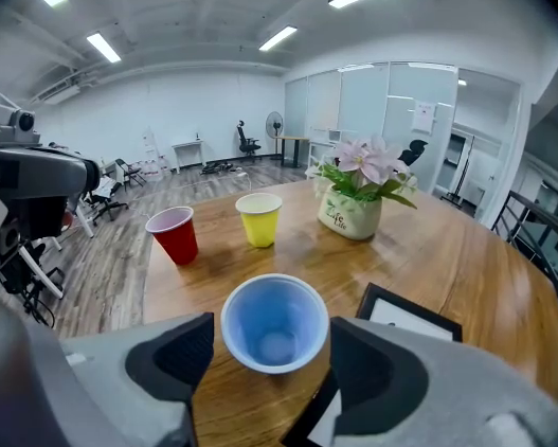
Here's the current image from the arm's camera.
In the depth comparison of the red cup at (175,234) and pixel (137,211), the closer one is the red cup at (175,234).
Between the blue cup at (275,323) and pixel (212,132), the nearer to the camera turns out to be the blue cup at (275,323).
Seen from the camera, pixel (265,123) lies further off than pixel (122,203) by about 260 centimeters.
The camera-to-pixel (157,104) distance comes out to 307 centimeters.
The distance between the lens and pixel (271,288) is 12 centimeters.
